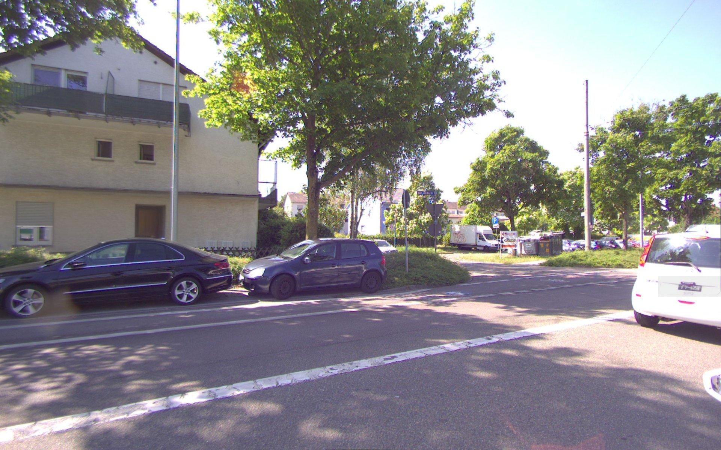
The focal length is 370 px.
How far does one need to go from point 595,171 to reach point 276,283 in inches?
838

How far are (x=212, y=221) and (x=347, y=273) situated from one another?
33.5ft

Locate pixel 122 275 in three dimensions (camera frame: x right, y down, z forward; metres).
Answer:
(-5.08, 0.97, 7.79)

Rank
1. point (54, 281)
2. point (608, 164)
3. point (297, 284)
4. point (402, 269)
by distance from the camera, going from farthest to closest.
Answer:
point (608, 164) → point (402, 269) → point (297, 284) → point (54, 281)

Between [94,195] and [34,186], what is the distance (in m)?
1.97

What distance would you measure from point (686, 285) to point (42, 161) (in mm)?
20654

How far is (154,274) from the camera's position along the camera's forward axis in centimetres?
798

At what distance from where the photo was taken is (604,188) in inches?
873

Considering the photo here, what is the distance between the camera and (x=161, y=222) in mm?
16826

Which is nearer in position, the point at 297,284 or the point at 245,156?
the point at 297,284

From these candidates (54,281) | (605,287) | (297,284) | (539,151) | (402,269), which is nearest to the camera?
(54,281)

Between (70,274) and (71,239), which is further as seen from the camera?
(71,239)

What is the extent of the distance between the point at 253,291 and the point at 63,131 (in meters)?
12.4

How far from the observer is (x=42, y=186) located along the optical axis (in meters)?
14.5

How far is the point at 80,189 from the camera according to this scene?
50.2 ft

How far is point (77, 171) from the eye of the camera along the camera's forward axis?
1564 cm

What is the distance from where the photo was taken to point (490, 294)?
938 centimetres

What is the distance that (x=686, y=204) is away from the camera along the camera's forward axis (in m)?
29.5

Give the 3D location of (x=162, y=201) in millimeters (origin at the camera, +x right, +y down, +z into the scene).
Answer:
(-9134, -1130, 16831)

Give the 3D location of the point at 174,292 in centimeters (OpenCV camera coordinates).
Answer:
(-431, 142, 843)

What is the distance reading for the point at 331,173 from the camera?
13.2 m

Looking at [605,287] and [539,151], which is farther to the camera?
[539,151]

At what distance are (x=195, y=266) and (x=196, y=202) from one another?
32.9ft
